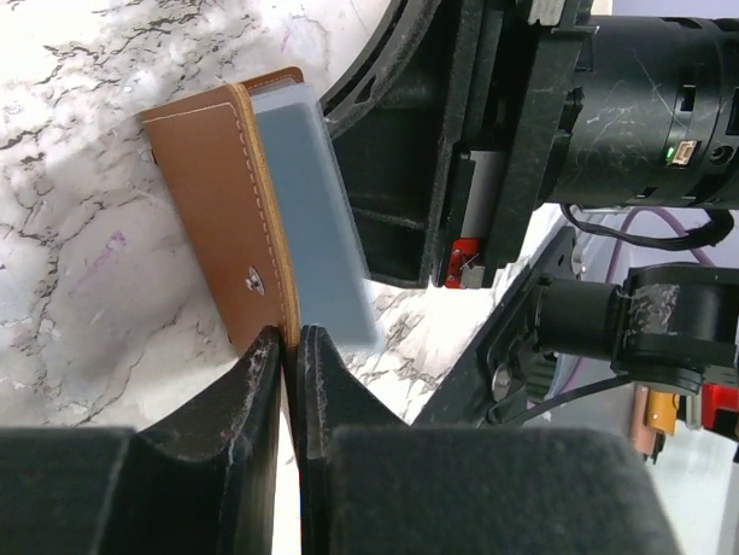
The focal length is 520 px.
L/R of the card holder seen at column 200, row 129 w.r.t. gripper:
left
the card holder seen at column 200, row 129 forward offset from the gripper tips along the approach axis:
4 centimeters
